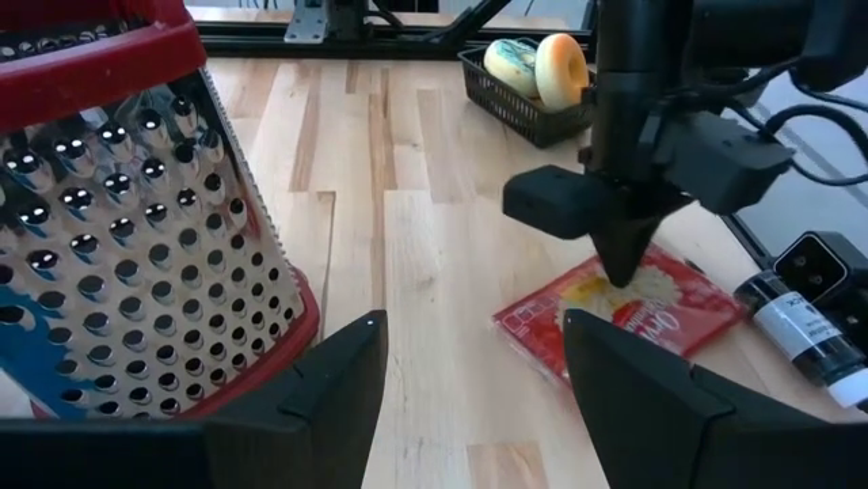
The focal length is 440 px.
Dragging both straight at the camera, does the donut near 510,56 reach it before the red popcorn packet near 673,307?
No.

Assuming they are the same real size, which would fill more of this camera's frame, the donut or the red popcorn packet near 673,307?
The red popcorn packet.

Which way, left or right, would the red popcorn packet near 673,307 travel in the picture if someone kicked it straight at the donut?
Left.

